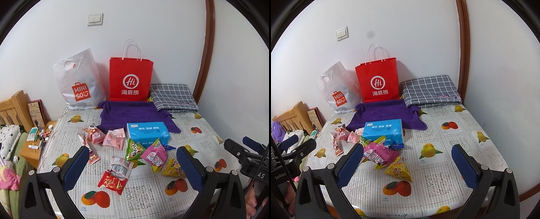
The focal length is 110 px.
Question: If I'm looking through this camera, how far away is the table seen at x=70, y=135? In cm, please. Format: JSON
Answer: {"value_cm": 38.2}

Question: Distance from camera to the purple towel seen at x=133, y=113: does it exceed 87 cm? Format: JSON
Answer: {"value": false}

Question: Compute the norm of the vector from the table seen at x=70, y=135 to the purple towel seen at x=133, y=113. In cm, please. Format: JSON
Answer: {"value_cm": 33.5}

